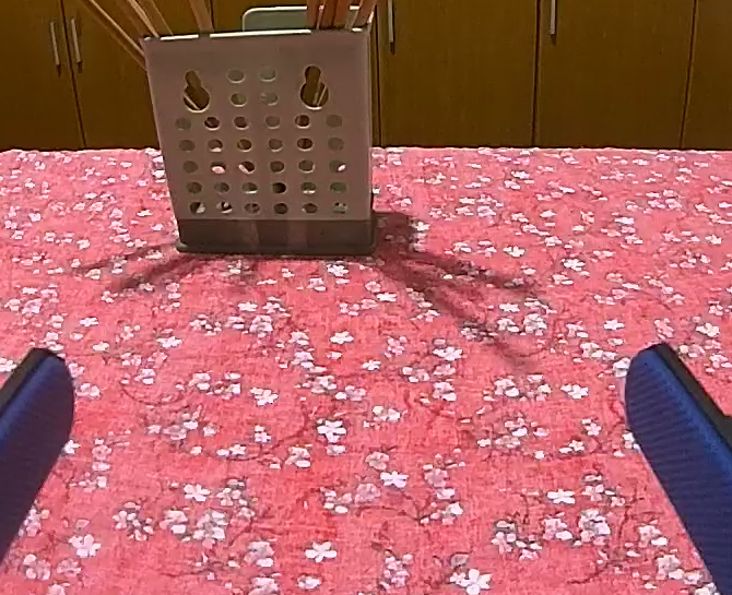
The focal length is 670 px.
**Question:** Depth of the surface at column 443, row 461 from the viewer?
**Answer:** about 28.2 centimeters

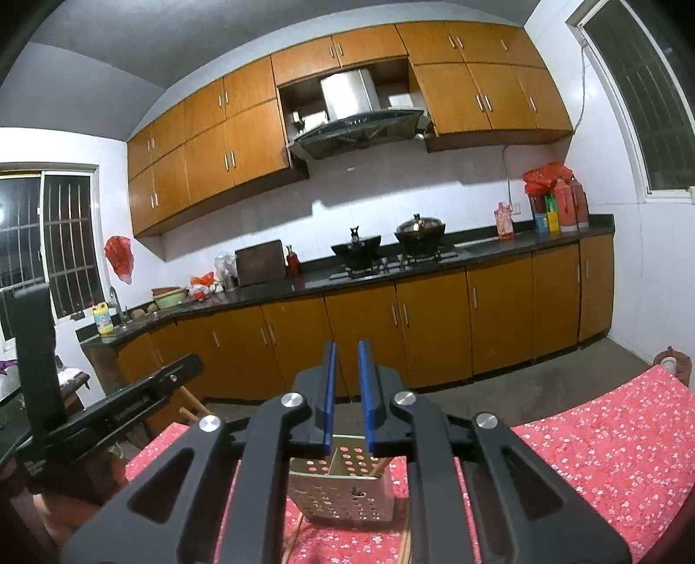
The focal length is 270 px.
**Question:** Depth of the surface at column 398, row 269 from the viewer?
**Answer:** about 135.5 centimeters

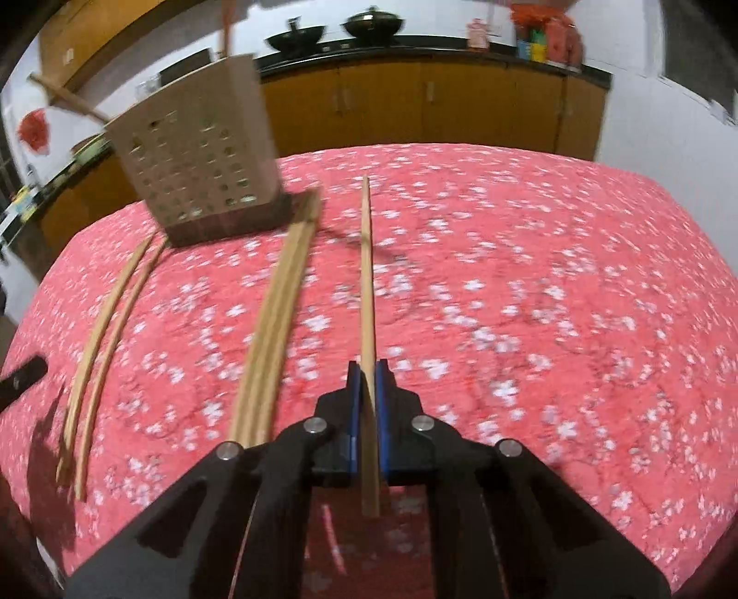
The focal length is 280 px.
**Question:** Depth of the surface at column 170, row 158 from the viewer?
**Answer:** about 15.8 centimeters

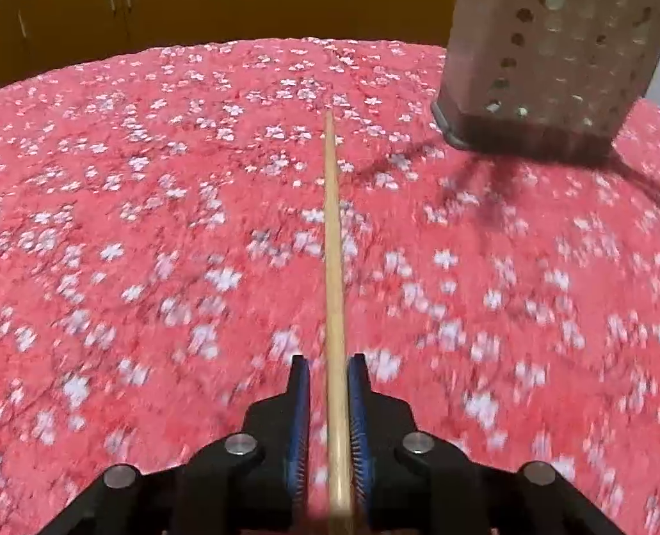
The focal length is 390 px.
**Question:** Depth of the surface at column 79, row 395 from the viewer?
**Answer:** about 11.7 centimeters

